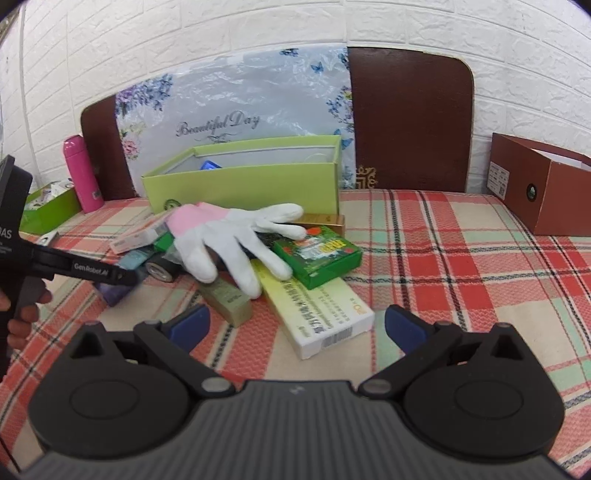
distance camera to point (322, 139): 43 cm
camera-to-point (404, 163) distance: 43 cm
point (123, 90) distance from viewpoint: 44 cm
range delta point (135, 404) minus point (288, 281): -20 cm
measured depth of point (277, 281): 25 cm
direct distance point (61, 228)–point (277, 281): 57 cm
